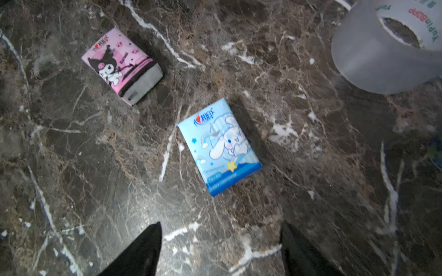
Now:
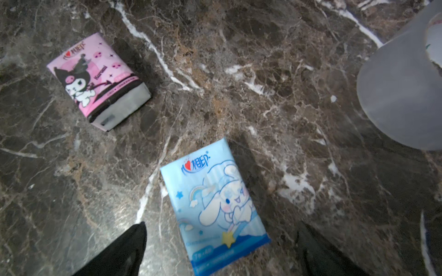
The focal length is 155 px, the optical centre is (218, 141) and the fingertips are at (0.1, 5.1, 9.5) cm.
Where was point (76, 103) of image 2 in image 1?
[109, 83]
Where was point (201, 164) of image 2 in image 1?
[208, 117]
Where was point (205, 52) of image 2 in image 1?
[203, 34]
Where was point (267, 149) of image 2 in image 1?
[259, 107]
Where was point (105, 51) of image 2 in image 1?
[124, 41]
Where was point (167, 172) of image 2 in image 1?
[183, 126]
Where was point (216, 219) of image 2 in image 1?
[222, 154]
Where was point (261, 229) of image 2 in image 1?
[255, 158]
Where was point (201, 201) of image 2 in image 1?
[210, 143]
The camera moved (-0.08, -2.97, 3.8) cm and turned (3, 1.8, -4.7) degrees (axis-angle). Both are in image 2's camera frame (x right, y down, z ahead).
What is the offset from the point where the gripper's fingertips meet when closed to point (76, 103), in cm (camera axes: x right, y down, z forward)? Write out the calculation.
Match in image 1: (109, 83)
Lens distortion: small
Corrected for the turn = (109, 83) rotated by (-3, -1.8, 4.7) degrees = (109, 82)
Parallax in x = 109 − 76 = 33 px
Pixels from centre = 109 − 218 = -109 px
Depth = (focal length × move right − pixels from centre × move ahead) ÷ parallax = (155 × (-0.08) − (-109) × 3.8) ÷ 33 = (-12.4 − (-414.2)) ÷ 33 = 401.8 ÷ 33 = 12.2 cm
Right of the camera ≈ -11.2 cm
Down from the camera ≈ -2.8 cm
Offset = (right, down, depth) − fingertips = (-11.2, -2.8, 12.2) − (0.1, 5.1, 9.5) = (-11.3, -7.9, 2.7) cm
Between the fingers? no
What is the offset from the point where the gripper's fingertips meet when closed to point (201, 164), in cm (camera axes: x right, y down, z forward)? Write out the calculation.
Match in image 1: (208, 117)
Lens distortion: small, but non-square pixels can throw off triangulation
Depth ≈ 11.1 cm
Right of the camera = (x − centre x) × depth ÷ focal length = (201 − 218) × 11.1 ÷ 155 = -1.2 cm
Down from the camera = (y − centre y) × depth ÷ focal length = (164 − 141) × 11.1 ÷ 155 = 1.6 cm
Offset = (right, down, depth) − fingertips = (-1.2, 1.6, 11.1) − (0.1, 5.1, 9.5) = (-1.3, -3.5, 1.6) cm
Between the fingers? no
